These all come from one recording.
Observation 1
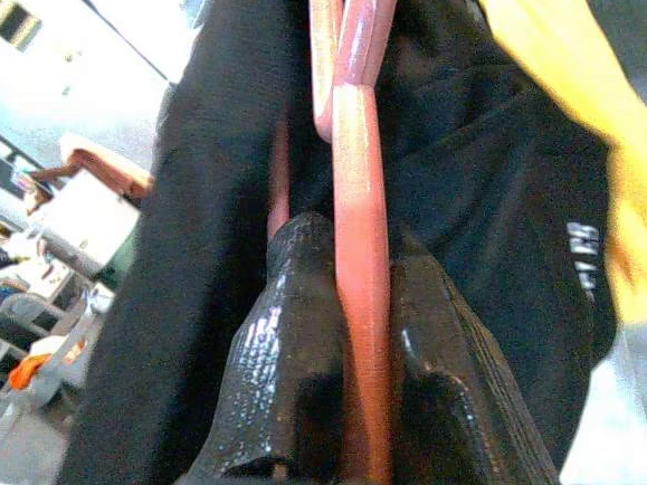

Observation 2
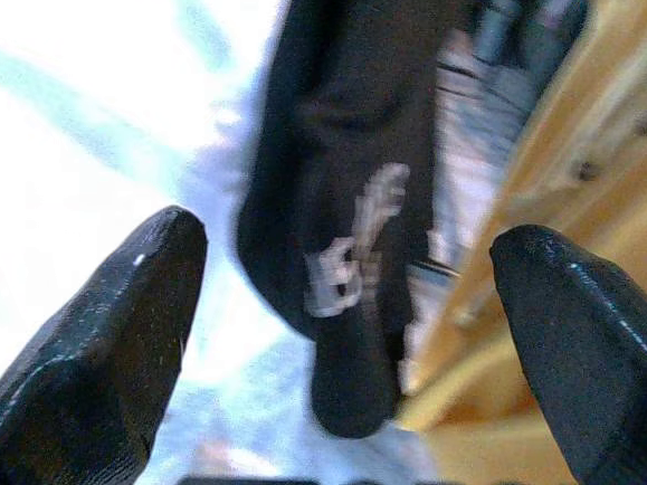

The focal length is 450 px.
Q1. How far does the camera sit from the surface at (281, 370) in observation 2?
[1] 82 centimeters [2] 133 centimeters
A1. [1]

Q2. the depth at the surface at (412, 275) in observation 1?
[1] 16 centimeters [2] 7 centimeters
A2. [2]

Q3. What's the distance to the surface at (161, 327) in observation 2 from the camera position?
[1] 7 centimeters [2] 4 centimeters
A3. [1]

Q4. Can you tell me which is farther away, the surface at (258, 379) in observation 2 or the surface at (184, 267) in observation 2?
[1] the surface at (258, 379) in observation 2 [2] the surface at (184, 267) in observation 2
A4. [1]

